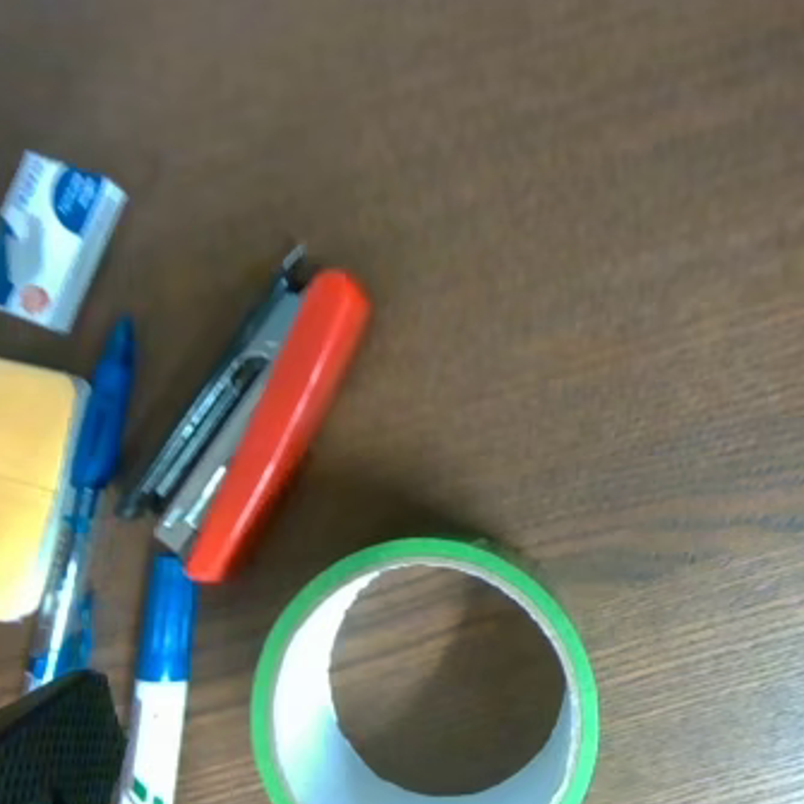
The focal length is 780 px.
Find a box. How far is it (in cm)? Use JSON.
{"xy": [63, 202], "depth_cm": 25.0}
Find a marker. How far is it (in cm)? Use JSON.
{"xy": [150, 774], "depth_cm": 23.4}
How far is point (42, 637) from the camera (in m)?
0.248
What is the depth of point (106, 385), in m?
0.249
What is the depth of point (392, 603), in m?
0.248
